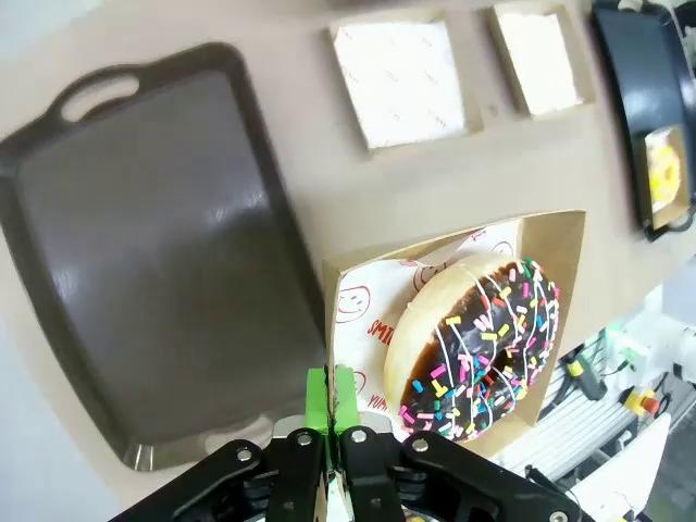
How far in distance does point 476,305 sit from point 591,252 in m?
0.455

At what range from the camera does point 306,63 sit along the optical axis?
350 mm

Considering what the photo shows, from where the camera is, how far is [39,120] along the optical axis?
0.277 m

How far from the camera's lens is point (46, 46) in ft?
0.906

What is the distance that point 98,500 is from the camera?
0.381 m

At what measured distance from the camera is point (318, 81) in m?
0.357

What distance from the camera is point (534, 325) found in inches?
6.47

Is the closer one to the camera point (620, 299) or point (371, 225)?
point (371, 225)

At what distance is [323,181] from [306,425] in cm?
29.8

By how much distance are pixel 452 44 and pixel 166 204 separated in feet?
1.130

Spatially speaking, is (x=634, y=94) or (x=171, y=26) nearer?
(x=171, y=26)

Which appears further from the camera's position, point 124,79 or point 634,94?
point 634,94

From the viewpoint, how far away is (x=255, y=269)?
37.4 cm

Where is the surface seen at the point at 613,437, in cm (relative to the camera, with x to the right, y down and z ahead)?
(75.1, 46.5, 83.2)

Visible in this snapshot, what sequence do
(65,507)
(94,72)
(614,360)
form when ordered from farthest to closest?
(614,360) > (65,507) > (94,72)

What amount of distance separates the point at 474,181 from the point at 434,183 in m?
0.051

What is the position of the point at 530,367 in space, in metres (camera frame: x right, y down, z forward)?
(0.091, 0.047, 0.171)

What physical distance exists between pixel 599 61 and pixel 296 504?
63.3 centimetres

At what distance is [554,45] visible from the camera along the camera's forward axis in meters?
0.413

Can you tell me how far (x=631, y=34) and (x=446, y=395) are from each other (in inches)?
26.12

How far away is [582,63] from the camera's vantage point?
0.417 metres

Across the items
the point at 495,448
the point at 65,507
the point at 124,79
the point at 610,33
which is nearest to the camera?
the point at 495,448

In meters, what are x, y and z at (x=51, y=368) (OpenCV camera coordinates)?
(-0.316, 0.108, 0.339)
